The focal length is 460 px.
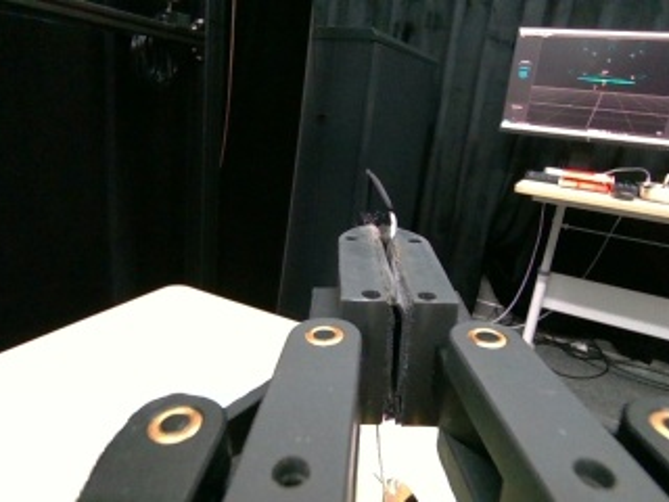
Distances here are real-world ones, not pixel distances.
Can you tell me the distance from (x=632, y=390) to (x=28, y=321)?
2.006 meters

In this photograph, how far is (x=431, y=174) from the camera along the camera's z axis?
2.053 meters

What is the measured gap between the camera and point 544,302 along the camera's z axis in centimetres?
172.3

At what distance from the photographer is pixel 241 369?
0.497m

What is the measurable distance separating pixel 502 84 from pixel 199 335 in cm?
173.7

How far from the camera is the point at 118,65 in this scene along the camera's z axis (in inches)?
46.07

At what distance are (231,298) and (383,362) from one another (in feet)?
5.278

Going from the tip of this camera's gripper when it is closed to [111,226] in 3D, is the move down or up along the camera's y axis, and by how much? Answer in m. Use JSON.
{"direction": "up", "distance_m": 0.074}

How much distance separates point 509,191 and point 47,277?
5.563ft

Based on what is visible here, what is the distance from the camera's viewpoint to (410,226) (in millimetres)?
2068

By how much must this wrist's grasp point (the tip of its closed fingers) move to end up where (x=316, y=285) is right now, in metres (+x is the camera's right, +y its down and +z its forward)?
(-0.076, 0.121, 1.570)

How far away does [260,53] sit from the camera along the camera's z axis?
1351 mm

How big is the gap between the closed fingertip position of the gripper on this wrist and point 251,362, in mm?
429

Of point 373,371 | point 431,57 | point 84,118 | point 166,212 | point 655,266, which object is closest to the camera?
point 373,371

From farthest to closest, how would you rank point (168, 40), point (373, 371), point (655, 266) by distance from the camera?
point (655, 266) → point (168, 40) → point (373, 371)

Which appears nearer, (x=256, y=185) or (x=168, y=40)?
(x=168, y=40)

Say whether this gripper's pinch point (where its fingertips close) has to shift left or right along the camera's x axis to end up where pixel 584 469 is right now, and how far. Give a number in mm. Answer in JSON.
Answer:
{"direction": "right", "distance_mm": 17}

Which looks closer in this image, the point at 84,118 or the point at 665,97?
the point at 84,118

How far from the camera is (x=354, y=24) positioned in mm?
2099

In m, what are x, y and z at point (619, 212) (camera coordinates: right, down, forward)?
(0.789, -0.107, 1.237)

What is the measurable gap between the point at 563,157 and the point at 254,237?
1242mm

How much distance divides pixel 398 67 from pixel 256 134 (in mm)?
547

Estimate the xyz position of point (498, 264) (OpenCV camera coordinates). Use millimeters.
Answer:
(736, 61, 2025)

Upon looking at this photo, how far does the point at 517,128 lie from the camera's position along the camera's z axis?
5.362 ft

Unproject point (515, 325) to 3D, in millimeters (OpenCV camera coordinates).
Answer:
(801, 329, 1997)

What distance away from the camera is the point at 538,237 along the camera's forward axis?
1.888 metres

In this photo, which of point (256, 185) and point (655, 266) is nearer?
point (256, 185)
